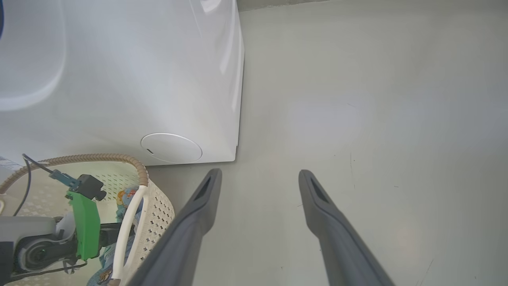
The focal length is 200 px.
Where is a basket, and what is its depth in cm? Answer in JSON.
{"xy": [134, 206], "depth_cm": 22.6}
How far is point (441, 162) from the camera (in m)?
0.342
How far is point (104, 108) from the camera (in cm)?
26.3
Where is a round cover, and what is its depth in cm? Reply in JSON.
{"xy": [171, 147], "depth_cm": 34.3}
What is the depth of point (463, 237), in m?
0.276
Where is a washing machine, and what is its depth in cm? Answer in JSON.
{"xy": [119, 79], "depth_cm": 22.0}
